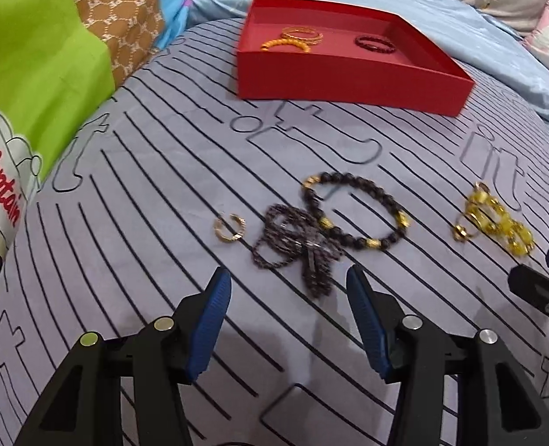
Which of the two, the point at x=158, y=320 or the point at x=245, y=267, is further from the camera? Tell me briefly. The point at x=245, y=267 sits farther back.
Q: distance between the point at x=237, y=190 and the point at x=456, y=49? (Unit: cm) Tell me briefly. My estimate is 47.4 centimeters.
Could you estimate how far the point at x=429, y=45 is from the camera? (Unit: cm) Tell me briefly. Estimated at 25.4 centimeters.
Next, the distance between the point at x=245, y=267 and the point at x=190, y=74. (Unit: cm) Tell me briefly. Estimated: 22.3 centimeters.
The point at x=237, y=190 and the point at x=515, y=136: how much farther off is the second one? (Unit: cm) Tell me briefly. Just about 5.9 centimeters.
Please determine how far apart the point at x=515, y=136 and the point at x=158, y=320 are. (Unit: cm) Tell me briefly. That's roughly 40.7 centimeters.
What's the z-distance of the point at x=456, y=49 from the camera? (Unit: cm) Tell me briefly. 32.7 centimeters or so.
